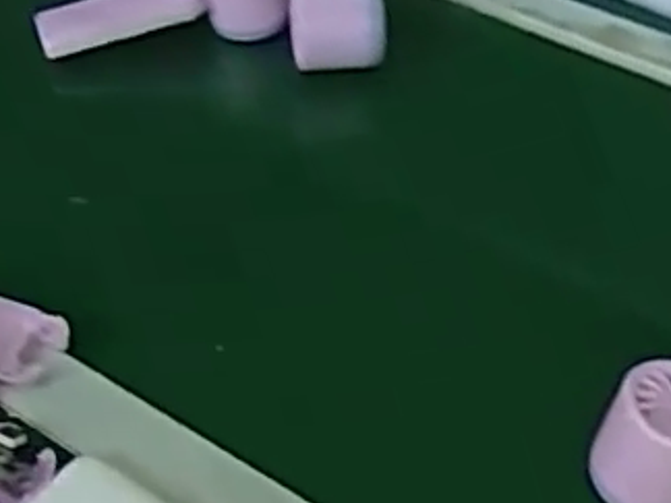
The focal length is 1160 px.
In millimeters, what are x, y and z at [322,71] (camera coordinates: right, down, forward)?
(-9, -115, 741)

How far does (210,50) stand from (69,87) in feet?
0.306

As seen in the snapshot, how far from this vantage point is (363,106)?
2.464ft

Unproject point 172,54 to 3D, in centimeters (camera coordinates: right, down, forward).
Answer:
(-10.4, -12.6, 74.3)

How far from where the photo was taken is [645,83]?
0.740 m

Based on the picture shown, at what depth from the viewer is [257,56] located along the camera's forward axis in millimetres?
757

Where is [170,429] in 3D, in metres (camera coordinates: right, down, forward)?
(-0.077, 0.083, 0.540)

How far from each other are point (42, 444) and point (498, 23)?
1.434 ft

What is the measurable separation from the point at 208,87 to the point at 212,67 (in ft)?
0.045

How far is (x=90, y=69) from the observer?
28.87 inches

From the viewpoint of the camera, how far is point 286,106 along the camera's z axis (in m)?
0.756

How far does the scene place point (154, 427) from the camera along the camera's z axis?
0.540 metres

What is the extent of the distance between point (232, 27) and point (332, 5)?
7.0 cm

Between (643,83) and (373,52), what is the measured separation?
0.570ft

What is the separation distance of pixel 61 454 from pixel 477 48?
38.8cm

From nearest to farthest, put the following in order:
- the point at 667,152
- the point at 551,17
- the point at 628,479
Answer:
the point at 628,479 < the point at 667,152 < the point at 551,17

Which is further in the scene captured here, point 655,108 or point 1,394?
point 655,108

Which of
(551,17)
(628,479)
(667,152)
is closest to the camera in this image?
(628,479)

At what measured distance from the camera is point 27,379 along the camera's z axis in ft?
1.799

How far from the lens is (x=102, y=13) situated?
71.6 centimetres

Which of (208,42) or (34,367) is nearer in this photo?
(34,367)

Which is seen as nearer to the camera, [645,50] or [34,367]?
[34,367]

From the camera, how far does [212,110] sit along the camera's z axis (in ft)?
2.476
